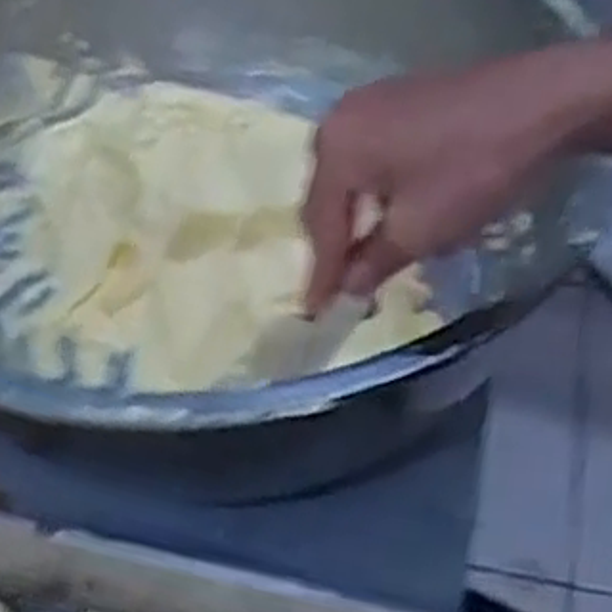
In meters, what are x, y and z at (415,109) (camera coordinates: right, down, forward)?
(0.040, -0.071, 0.425)

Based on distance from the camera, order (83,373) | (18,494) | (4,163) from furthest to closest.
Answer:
(4,163)
(83,373)
(18,494)

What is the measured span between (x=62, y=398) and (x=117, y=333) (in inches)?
7.78

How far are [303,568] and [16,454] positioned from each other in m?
0.140

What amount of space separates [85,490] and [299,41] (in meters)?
0.318

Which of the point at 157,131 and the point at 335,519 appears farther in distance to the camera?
the point at 157,131

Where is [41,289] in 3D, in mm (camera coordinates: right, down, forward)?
(-148, -9, 649)

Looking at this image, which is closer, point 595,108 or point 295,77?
point 595,108

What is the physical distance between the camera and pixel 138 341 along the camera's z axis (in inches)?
24.50

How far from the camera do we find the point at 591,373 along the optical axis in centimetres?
125.2

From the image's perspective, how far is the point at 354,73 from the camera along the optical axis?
718 mm

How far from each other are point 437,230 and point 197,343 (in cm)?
22.6

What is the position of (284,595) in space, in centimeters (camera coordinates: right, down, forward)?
(-0.9, 10.8, 45.6)

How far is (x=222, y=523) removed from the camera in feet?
1.782

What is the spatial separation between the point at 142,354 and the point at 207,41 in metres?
0.220

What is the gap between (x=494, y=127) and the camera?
1.317 ft

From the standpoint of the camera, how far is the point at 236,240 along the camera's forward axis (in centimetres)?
62.4

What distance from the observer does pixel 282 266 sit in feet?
2.018

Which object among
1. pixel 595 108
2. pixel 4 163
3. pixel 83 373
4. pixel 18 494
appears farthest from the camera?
pixel 4 163

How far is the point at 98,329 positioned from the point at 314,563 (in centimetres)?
16.9

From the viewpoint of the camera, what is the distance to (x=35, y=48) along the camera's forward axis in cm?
68.4

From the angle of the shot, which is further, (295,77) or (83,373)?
(295,77)

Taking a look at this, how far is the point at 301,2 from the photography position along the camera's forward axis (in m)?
0.697
